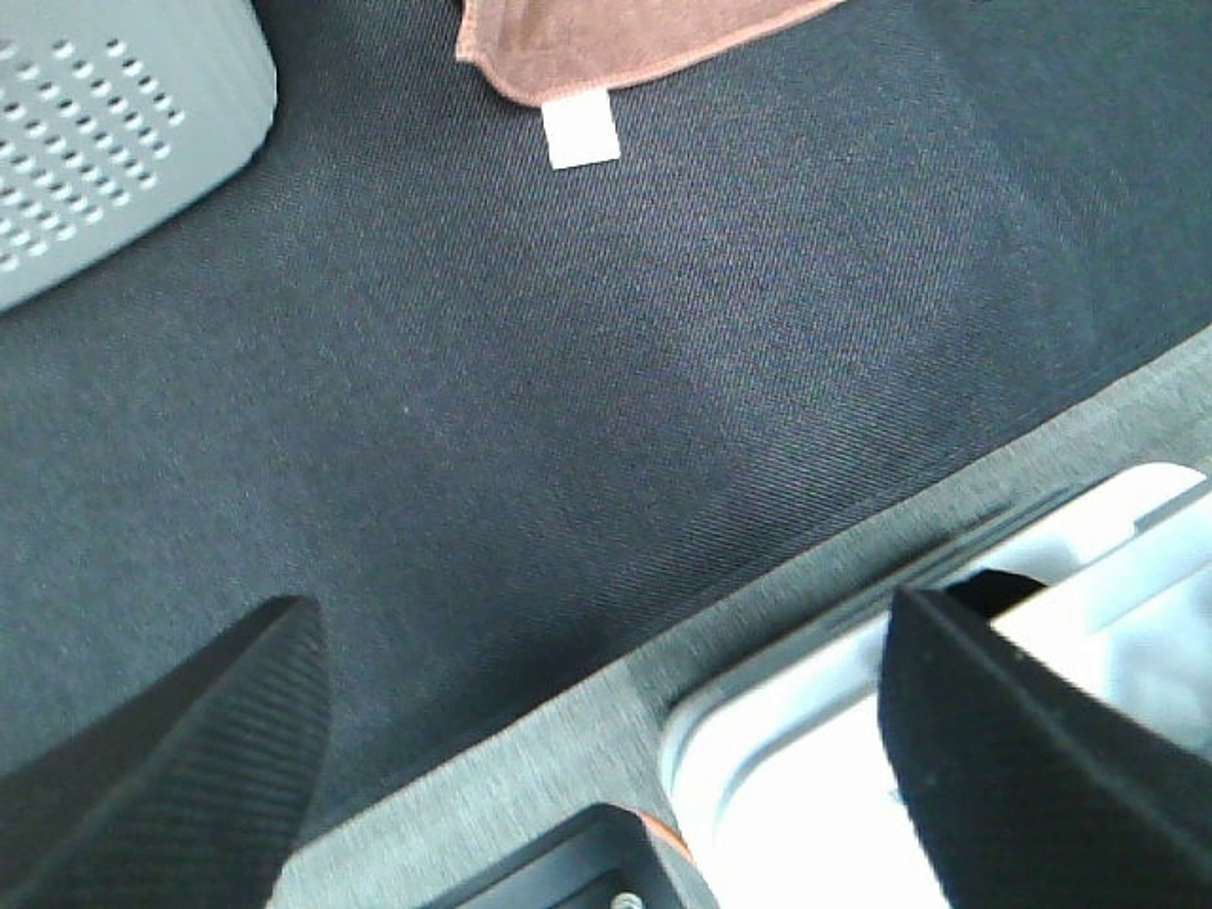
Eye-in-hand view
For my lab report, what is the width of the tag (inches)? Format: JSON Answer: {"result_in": 1.1}
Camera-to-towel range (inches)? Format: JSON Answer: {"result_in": 14.3}
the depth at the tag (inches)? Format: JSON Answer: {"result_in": 14.1}
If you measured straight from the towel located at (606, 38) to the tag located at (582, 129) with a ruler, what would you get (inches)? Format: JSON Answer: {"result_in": 1.5}
